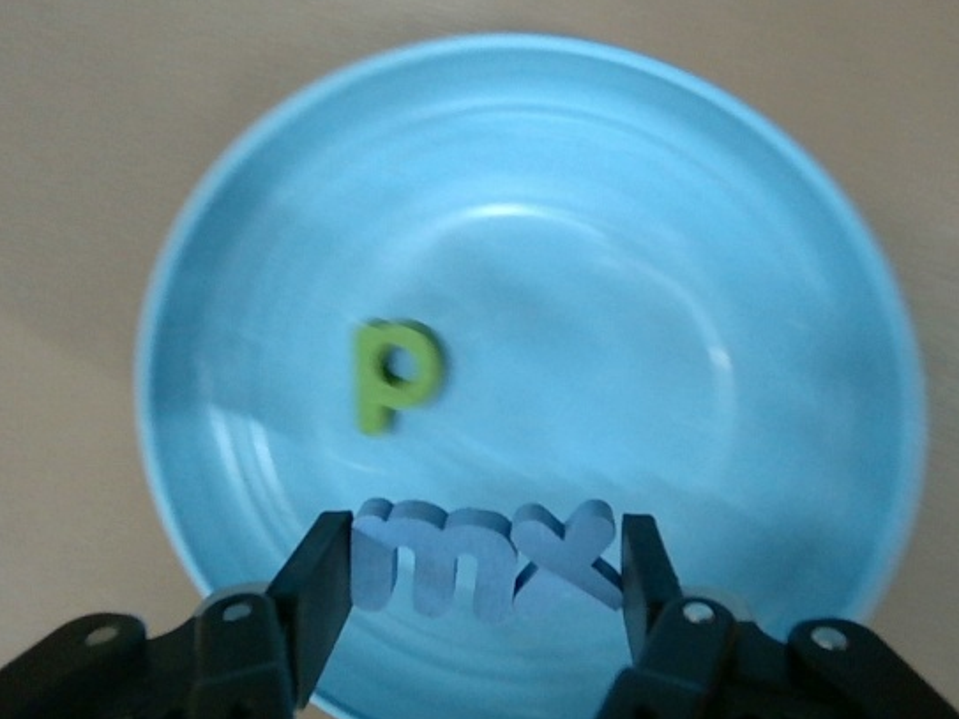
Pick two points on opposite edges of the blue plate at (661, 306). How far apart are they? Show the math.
Actual span: about 18.8 cm
Opposite edges: (148, 296), (914, 354)
Span in pixels = sqrt((914 - 148)^2 + (354 - 296)^2) = 768 px
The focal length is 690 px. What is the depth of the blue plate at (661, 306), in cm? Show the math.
Distance = focal length * actual span / span in pixels = 690 * 18.8 / 768 = 16.9 cm
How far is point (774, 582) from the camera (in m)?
0.19
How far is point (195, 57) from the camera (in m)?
0.19
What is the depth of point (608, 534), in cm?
14.0
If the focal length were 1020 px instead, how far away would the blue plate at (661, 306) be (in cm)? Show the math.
Distance = focal length * actual span / span in pixels = 1020 * 18.8 / 768 = 25.0 cm
